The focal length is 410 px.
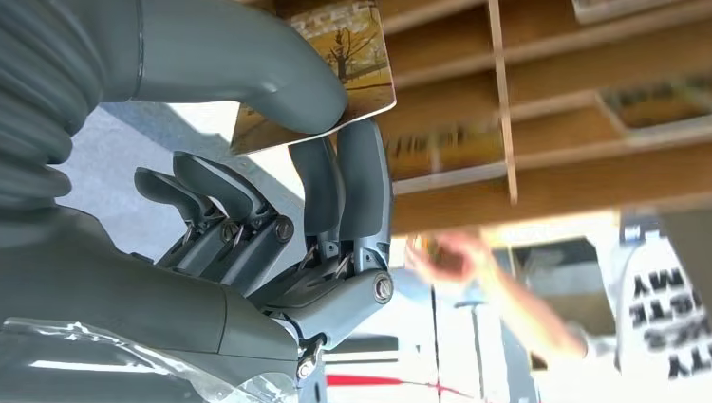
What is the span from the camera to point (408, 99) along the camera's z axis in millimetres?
199

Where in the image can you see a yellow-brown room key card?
(346, 44)

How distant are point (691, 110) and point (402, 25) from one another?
105 millimetres

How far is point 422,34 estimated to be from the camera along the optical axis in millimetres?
183

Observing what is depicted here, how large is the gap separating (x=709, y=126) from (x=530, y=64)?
72mm

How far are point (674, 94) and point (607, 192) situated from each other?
0.06 metres

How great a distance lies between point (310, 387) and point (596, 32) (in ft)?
3.50

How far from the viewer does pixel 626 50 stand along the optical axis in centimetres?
17.1

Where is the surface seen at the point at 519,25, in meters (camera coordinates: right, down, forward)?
(0.066, -0.071, 0.168)

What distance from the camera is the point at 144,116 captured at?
5.031 ft

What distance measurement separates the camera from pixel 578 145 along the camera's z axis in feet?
0.61

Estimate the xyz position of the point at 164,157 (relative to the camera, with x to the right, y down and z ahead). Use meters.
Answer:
(-0.819, -0.187, 1.727)

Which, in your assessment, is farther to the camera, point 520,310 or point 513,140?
point 520,310

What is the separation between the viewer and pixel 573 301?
2666 mm

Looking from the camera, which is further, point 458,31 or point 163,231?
point 163,231

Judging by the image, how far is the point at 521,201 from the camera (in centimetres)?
21.1

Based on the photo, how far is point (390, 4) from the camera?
166 millimetres

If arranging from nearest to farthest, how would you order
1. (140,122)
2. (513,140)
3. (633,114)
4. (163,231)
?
(633,114), (513,140), (140,122), (163,231)
